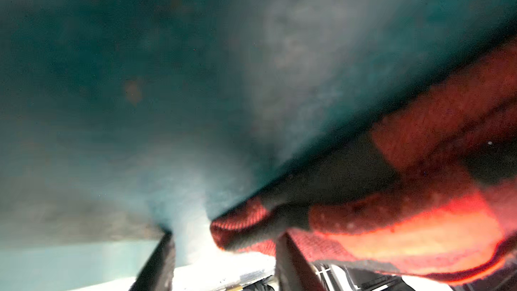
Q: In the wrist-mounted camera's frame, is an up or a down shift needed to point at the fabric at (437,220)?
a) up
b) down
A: a
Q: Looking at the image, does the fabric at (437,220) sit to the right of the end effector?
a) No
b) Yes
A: b
